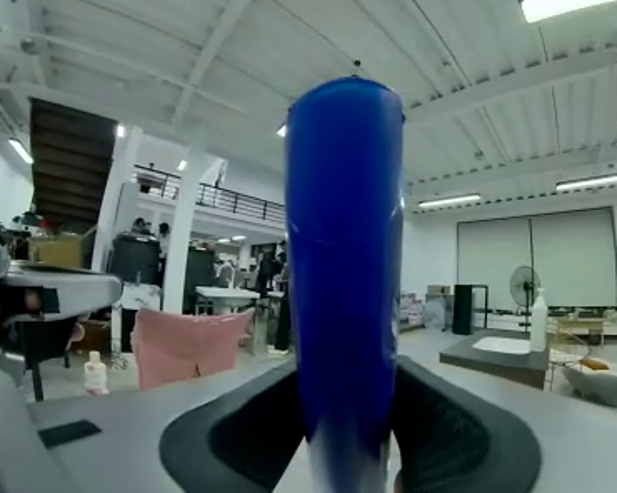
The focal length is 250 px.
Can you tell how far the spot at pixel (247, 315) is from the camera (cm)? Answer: 145.2 centimeters
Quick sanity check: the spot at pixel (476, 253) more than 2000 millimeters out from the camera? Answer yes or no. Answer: yes
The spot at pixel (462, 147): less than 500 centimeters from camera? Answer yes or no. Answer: yes
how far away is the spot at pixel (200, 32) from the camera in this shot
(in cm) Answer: 164.2 centimeters
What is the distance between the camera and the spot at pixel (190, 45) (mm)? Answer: 1789 millimeters
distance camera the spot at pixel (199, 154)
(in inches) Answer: 122.7 inches
